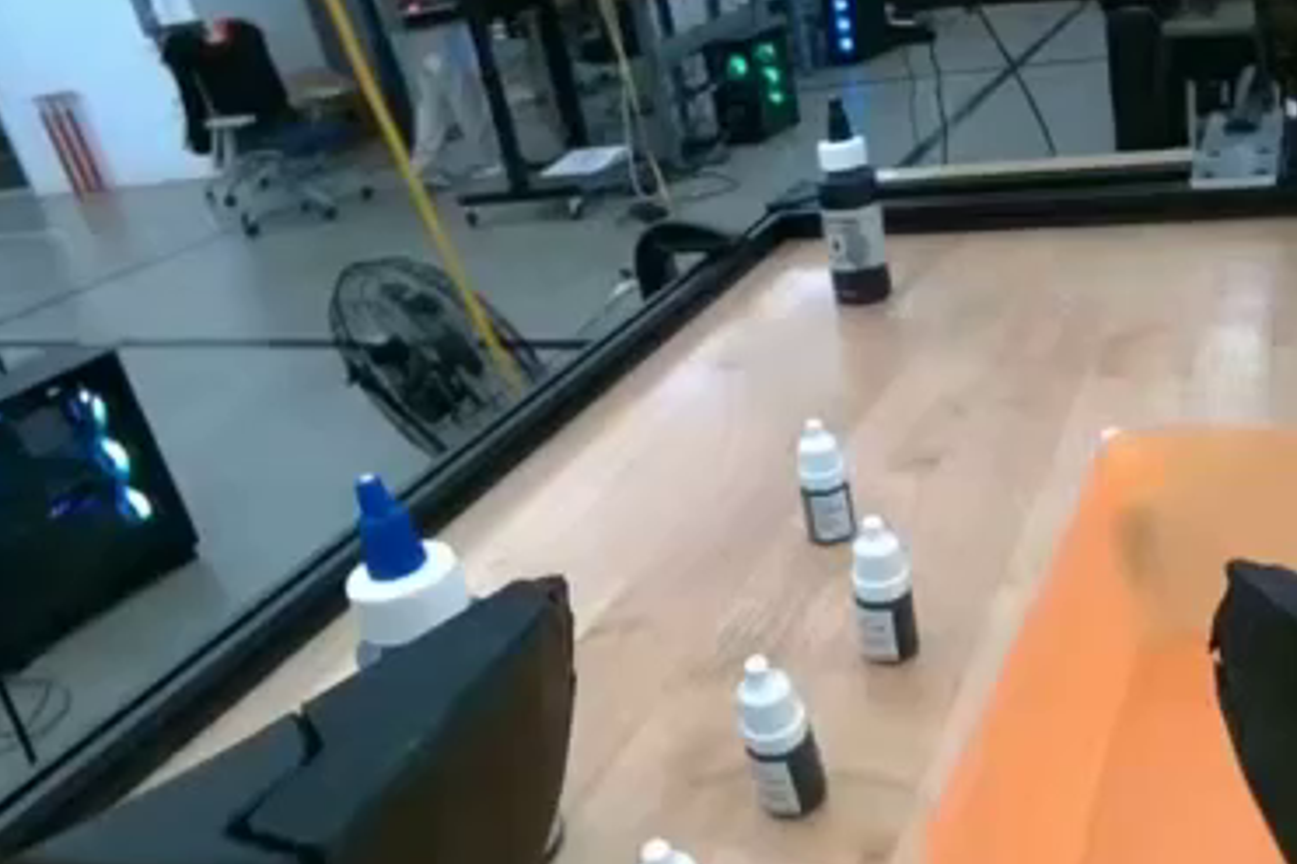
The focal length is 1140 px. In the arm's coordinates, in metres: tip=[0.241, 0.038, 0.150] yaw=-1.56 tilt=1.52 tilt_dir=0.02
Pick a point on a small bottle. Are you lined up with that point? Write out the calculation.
Small bottle: at (777, 722)
Where the gripper would land if lowered straight down: below the image
Gap right in the image: about -0.033 m
Gap up in the image: about 0.149 m
Image right, in the arm's axes = (cos(yaw), sin(yaw)) = (cos(-1.56), sin(-1.56)) = (0.011, -1.000)
Image up, in the arm's axes = (-sin(yaw), cos(yaw)) = (1.000, 0.011)
Move = gap right * image right + gap up * image up = -0.033 * (0.011, -1.000) + 0.149 * (1.000, 0.011) = (0.149, 0.035) m
New position = tip + move = (0.241, 0.038) + (0.149, 0.035) = (0.390, 0.073) m
Length of the move = sqrt(0.149^2 + 0.035^2) = 0.153 m
Lined up (within 0.02 m)? 0.153 >= 0.02, so no
